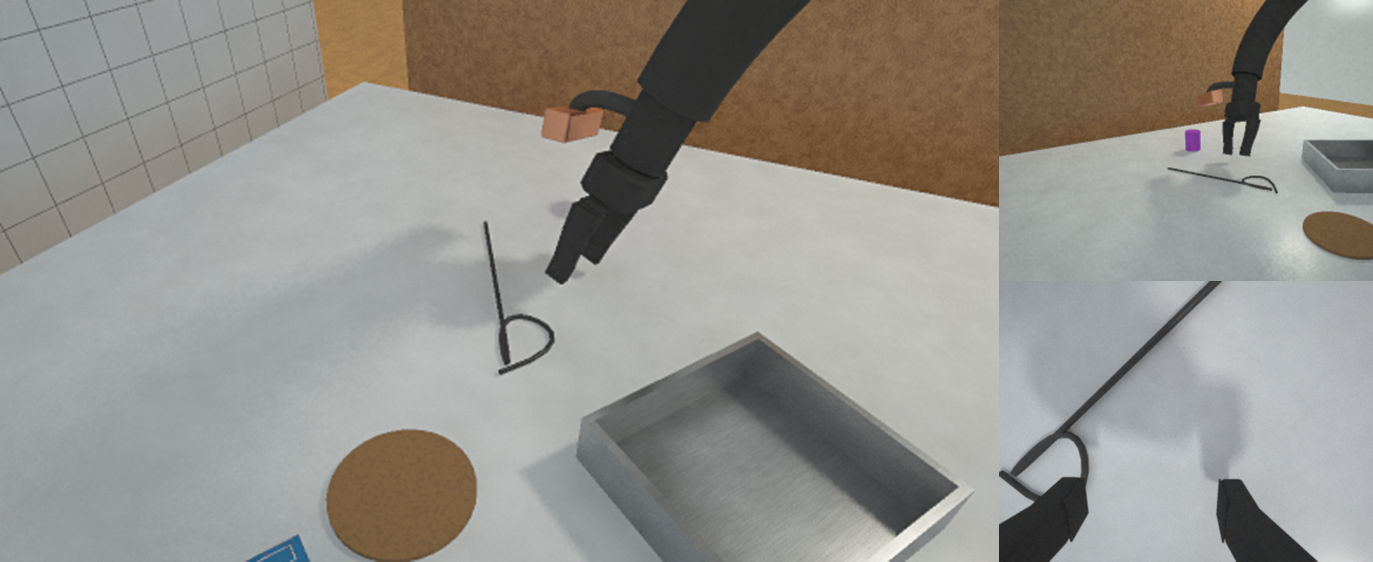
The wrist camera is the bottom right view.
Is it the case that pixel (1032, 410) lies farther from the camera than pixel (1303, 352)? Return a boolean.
True

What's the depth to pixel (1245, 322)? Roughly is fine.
12 cm

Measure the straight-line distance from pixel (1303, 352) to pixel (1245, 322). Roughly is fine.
3 cm

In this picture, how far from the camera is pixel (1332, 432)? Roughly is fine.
11 cm

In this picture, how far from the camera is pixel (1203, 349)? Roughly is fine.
12 cm

